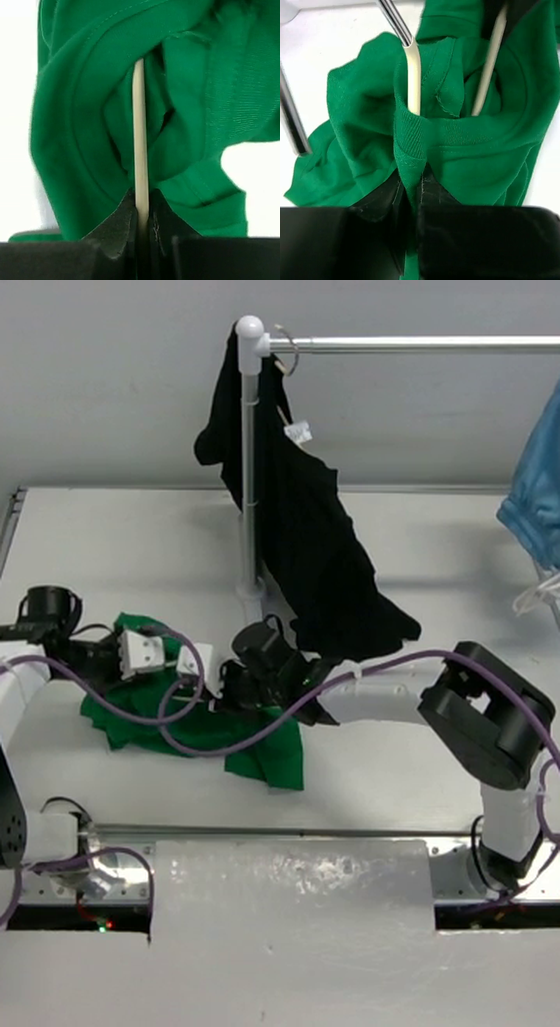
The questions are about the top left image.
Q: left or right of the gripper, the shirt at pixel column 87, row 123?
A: Left
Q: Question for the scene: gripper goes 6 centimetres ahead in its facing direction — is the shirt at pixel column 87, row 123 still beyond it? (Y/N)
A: N
